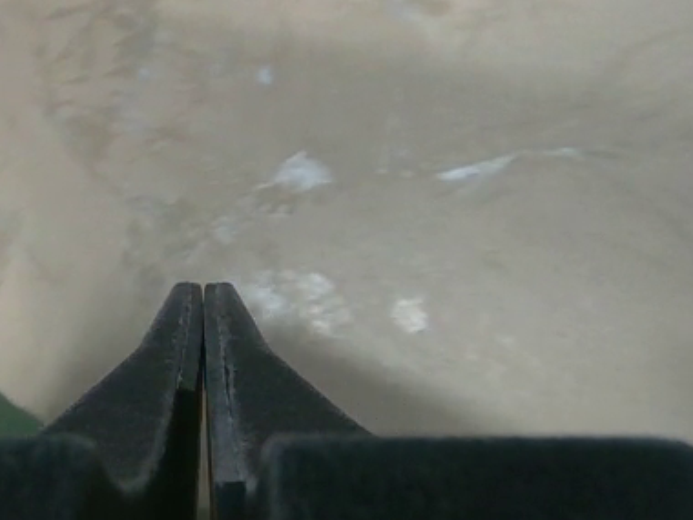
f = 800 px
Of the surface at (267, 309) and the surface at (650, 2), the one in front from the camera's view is the surface at (650, 2).
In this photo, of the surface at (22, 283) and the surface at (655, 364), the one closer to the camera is the surface at (655, 364).
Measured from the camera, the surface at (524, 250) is 25.7 centimeters away.
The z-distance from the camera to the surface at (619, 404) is 23.7 centimeters.
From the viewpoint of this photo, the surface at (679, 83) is 23.9 centimeters away.
